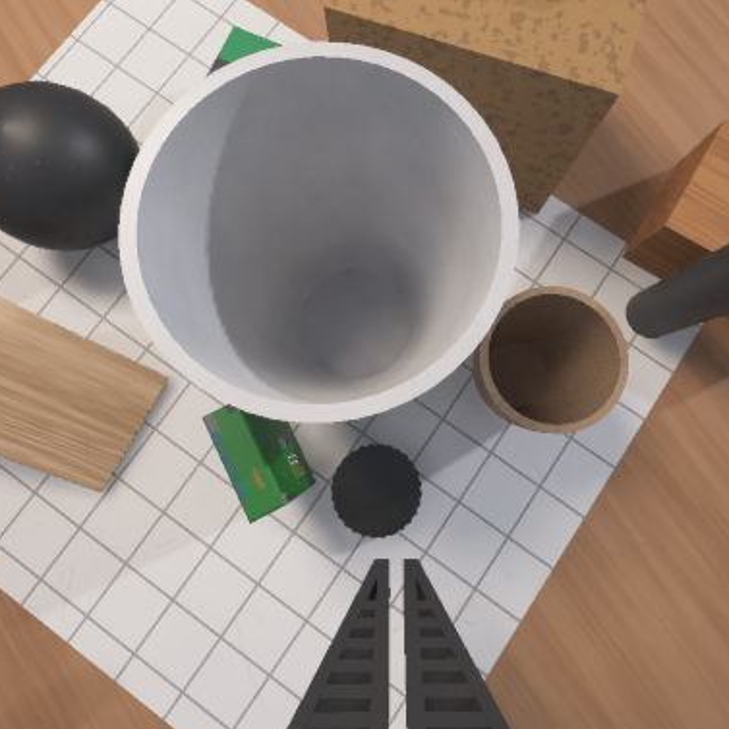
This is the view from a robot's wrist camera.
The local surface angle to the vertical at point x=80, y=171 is 40°.
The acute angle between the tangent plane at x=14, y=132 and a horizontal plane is 9°.
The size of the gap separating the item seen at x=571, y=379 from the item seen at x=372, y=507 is 4 centimeters.
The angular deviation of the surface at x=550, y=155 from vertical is 0°.
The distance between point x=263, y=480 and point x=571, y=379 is 13 centimeters.
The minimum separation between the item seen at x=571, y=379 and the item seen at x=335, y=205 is 1 centimeter.
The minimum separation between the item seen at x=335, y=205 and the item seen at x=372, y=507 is 2 centimeters.
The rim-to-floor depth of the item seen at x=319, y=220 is 12 centimeters.
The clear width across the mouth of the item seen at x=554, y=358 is 5 centimeters.
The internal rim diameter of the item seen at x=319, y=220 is 8 centimeters.
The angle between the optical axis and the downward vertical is 7°.
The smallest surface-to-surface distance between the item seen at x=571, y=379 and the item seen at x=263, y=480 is 7 centimeters.
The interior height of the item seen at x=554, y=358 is 6 centimeters.
